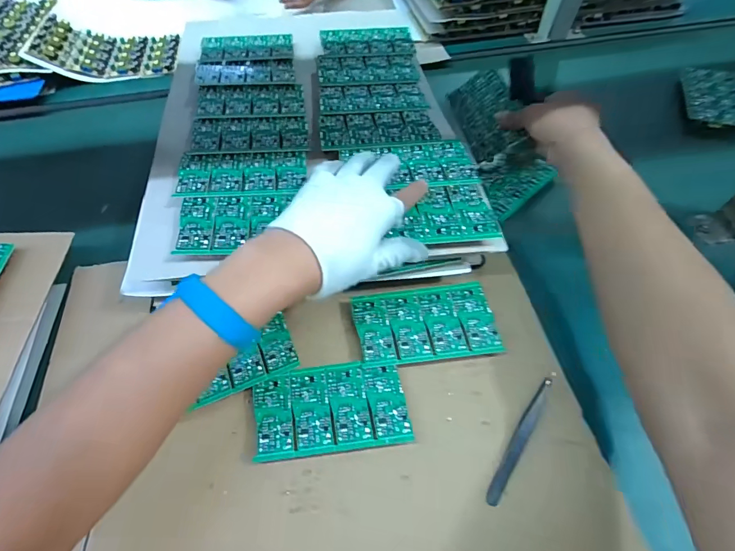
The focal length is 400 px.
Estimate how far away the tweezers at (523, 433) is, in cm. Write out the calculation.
Edges: (550, 376), (487, 504)
Real size across the view ≈ 12.2 cm
Size in pixels = √((550 − 487)² + (504 − 376)²) = 143 px
Distance = focal length × real size / size in pixels = 400 × 12.2 / 143 = 34.1 cm
